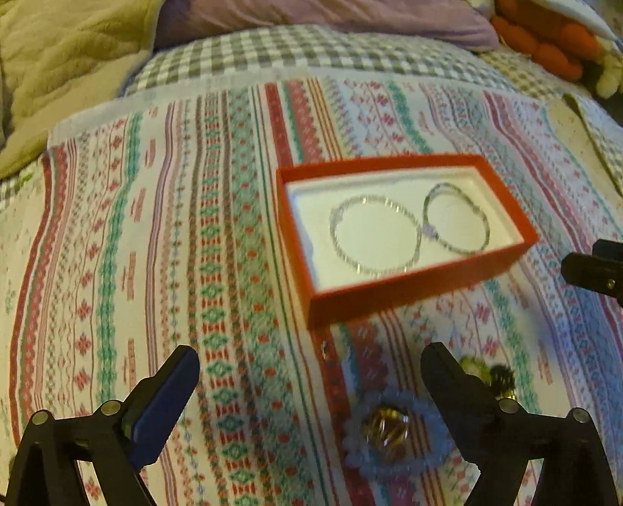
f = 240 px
proximity winner the point at (129, 257) vs the point at (202, 425): The point at (202, 425)
closer to camera (the point at (413, 364) vs the point at (426, 76)): The point at (413, 364)
depth to the point at (104, 203): 24.6 cm
lens-to-point at (446, 257) distance: 17.6 cm
depth of the point at (216, 348): 17.6 cm
